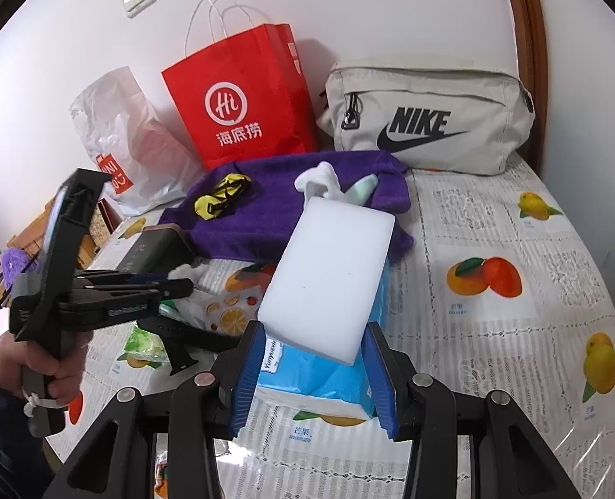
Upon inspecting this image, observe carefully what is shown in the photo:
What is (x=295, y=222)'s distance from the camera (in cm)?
35.8

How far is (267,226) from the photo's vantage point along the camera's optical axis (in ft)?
1.208

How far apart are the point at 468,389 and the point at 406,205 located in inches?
8.10

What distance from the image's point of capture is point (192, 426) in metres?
0.052

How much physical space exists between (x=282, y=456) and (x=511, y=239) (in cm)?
31.9

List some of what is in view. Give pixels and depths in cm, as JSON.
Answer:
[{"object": "white foam sponge", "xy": [330, 272], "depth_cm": 12.3}, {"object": "white plastic bag", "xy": [129, 136], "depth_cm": 40.0}, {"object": "grey Nike pouch", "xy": [430, 119], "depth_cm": 33.2}, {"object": "towel", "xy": [273, 216], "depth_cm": 38.3}, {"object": "red paper bag", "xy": [242, 102], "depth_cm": 40.5}, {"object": "blue tissue pack", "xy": [321, 373], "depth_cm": 15.1}]

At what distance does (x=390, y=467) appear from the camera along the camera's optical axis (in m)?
0.135

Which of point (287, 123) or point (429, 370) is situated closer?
point (429, 370)

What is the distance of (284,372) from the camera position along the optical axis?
157mm

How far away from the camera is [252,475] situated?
15.0cm

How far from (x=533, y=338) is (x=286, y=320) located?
21.9cm

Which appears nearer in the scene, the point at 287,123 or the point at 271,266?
the point at 271,266

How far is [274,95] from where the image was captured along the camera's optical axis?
0.390 meters

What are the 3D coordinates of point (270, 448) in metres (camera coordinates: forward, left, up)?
(0.166, 0.030, -0.153)

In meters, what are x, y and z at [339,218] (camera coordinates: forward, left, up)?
(0.142, -0.017, 0.016)

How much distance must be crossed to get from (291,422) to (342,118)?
43.0 centimetres

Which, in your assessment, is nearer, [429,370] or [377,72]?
[429,370]

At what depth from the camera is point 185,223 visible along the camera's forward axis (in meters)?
0.417
